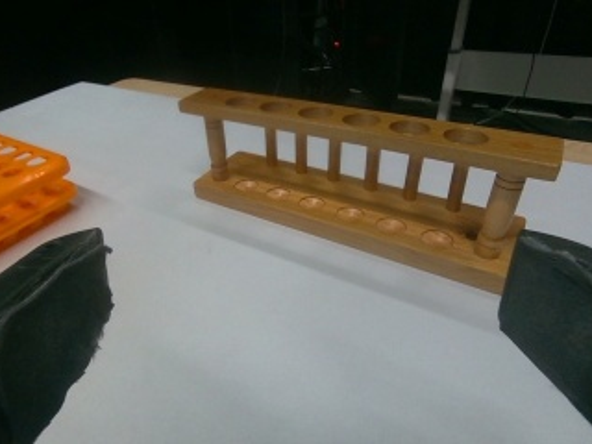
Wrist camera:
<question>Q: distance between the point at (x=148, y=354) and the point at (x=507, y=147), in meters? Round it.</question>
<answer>0.22 meters</answer>
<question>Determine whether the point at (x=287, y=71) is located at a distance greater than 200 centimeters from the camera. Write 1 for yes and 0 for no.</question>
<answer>0</answer>
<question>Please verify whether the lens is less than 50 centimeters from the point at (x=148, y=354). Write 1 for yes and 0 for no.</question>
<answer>1</answer>
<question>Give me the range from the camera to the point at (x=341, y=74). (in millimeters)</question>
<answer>2073 millimeters</answer>
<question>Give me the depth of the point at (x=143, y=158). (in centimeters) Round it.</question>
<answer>41 centimeters</answer>
